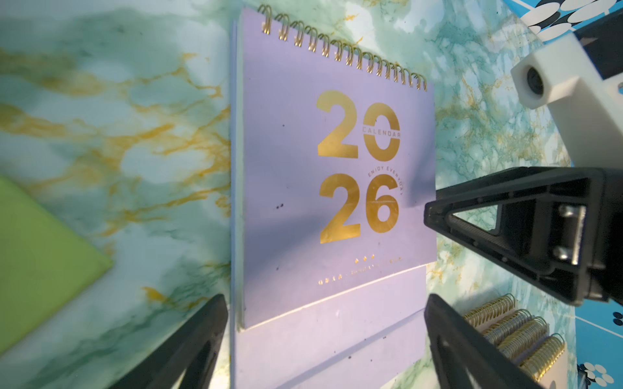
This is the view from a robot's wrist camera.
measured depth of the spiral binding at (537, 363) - 20 centimeters
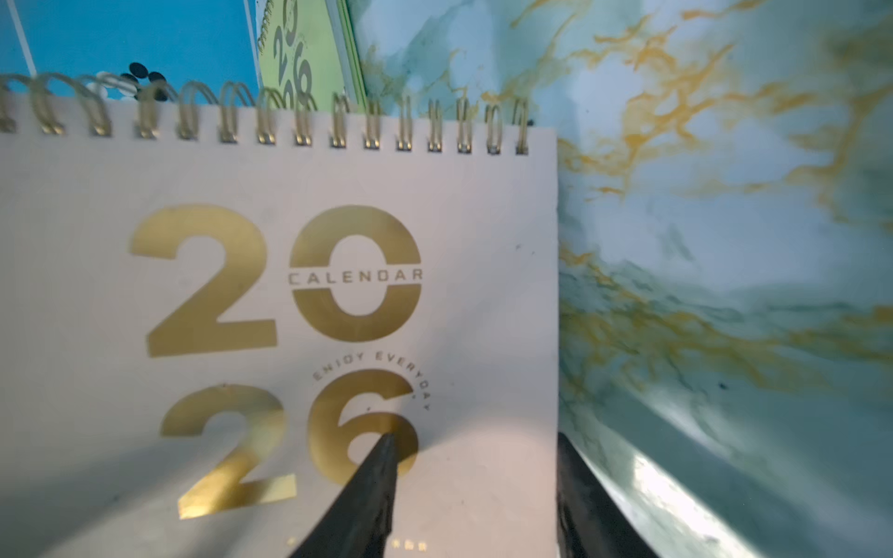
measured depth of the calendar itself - 8 centimeters
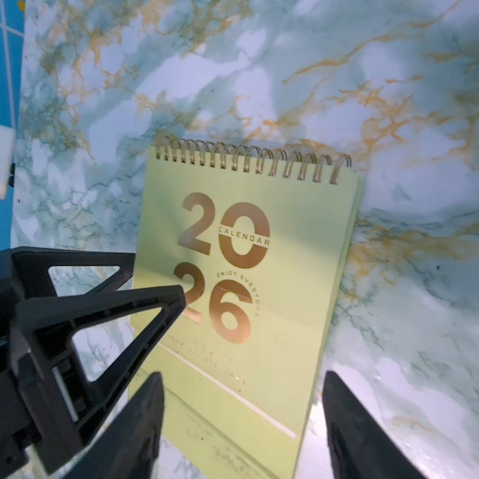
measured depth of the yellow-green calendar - 17 centimeters
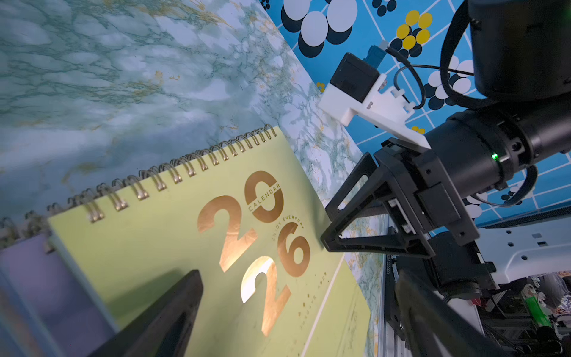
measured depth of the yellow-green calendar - 13 centimeters
